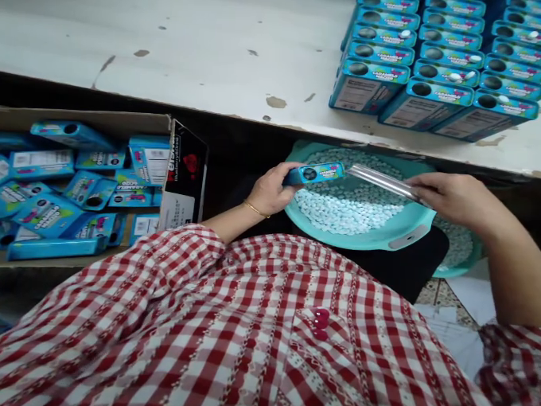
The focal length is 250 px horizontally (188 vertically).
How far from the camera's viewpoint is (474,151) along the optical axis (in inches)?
13.73

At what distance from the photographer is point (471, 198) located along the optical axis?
239 millimetres

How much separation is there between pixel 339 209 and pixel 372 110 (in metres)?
0.29

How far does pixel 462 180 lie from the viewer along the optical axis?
253 mm

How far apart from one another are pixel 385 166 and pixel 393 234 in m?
0.21

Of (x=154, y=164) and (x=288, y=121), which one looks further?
(x=154, y=164)

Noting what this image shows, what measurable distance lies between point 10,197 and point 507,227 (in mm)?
816

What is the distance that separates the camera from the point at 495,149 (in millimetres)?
347

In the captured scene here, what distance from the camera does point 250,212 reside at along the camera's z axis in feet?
1.23

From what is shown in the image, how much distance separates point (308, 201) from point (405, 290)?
0.29m

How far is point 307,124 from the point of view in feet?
1.19

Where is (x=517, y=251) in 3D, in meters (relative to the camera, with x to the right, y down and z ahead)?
(0.235, 0.061, 0.221)

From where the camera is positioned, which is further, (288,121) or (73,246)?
(73,246)

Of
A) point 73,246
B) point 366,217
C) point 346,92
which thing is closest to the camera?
point 346,92

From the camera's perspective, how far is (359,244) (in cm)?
46.0

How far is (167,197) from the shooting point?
0.39 meters

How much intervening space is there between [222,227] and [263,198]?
7.7 cm

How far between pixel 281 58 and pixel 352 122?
185 millimetres

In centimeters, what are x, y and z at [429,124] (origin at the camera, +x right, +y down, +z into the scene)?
(23.0, -15.1, 32.3)

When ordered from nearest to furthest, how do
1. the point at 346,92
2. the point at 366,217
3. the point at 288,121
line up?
1. the point at 346,92
2. the point at 288,121
3. the point at 366,217

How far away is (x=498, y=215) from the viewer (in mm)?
231

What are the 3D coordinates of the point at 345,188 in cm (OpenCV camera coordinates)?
(17.5, -4.6, 56.2)
